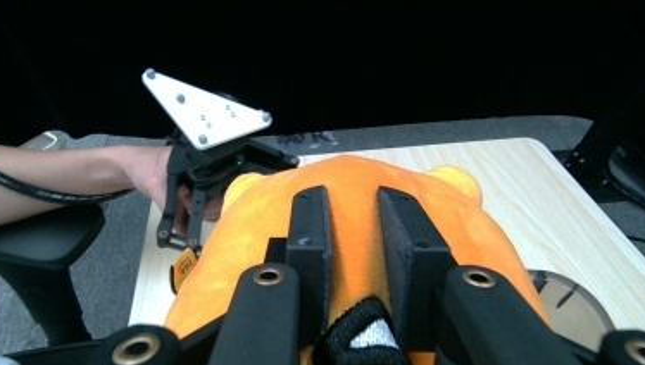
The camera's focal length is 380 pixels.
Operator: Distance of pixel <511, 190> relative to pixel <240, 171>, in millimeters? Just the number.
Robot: 403
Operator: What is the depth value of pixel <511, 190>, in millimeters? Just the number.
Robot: 539
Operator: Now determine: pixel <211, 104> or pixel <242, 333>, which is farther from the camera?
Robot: pixel <211, 104>
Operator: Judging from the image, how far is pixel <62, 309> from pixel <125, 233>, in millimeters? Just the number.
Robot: 806
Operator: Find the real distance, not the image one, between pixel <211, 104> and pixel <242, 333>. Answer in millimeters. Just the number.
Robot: 248
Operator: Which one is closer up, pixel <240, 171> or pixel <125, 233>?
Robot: pixel <240, 171>
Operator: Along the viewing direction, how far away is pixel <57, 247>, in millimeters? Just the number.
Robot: 377
